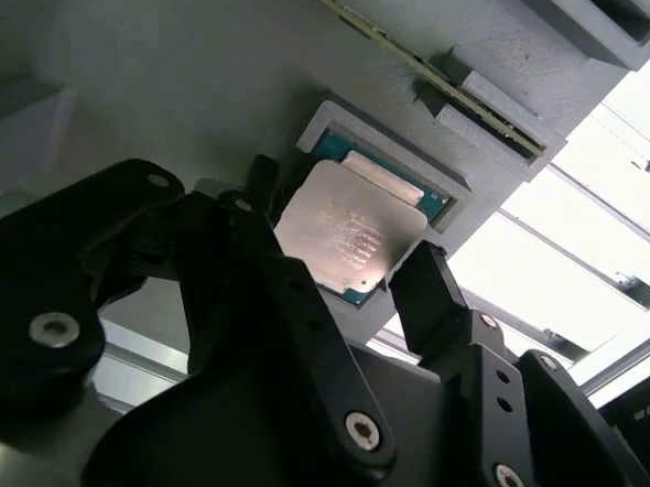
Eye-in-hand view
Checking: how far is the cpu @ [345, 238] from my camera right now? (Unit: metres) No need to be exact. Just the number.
0.15
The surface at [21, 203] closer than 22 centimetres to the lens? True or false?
True
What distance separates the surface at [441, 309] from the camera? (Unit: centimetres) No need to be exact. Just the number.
12
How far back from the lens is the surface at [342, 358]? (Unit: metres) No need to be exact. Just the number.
0.07
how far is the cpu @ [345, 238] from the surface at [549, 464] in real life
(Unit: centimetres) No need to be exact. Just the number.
8
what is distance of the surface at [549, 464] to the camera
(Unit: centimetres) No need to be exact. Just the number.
9
